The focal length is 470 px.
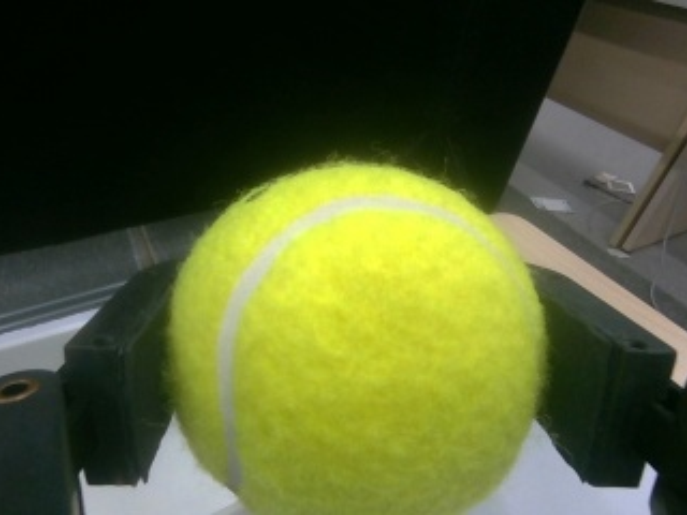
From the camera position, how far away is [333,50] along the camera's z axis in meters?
1.099

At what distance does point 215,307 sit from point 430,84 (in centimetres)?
134.3

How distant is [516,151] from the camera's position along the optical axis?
4.286 ft

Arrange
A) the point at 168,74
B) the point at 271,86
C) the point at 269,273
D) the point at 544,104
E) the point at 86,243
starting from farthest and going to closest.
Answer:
1. the point at 544,104
2. the point at 86,243
3. the point at 271,86
4. the point at 168,74
5. the point at 269,273

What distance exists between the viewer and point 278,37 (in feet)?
3.320

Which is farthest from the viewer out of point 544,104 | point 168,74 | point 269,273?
point 544,104

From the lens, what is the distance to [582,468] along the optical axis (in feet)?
0.253

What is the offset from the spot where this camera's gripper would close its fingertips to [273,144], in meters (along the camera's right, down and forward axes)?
(-0.183, -0.302, 1.092)

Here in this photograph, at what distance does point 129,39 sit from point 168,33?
0.076m

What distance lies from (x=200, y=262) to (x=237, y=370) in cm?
1.8

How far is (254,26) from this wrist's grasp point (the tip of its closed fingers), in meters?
1.009

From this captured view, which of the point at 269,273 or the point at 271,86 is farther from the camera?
the point at 271,86

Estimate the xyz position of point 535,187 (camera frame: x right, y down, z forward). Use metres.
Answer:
(0.752, -0.275, 1.906)

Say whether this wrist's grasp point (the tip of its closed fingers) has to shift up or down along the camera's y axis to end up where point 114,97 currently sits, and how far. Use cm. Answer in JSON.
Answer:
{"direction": "up", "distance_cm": 34.2}

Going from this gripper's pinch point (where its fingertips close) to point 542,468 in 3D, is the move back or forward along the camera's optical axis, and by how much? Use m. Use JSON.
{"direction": "forward", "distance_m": 0.146}

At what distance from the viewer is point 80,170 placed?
1.001m

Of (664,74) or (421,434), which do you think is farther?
(664,74)

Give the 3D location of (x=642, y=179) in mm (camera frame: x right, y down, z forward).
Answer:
(1244, -327, 2051)

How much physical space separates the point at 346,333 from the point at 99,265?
1.347 m

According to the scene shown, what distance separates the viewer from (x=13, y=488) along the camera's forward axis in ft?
0.142

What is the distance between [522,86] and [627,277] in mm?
730

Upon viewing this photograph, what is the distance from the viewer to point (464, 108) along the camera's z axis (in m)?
1.329

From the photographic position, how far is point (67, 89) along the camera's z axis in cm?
87.5

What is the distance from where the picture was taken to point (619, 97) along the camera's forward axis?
1.523 metres

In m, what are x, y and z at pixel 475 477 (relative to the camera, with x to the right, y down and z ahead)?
(0.021, 0.035, 0.075)

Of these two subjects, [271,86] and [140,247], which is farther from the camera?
[140,247]

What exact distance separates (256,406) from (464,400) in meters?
0.031
